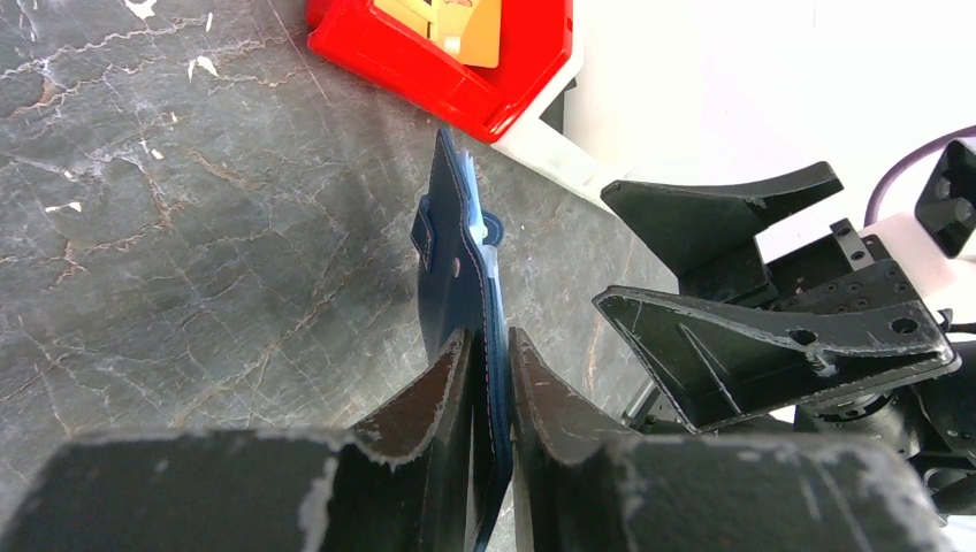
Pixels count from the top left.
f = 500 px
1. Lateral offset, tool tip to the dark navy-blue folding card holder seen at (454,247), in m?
I'd say 0.012 metres left.
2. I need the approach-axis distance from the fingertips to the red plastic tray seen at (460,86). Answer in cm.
15.3 centimetres forward.
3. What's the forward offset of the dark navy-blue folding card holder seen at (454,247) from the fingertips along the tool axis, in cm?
3.6 centimetres.
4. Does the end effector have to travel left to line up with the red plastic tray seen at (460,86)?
Yes.
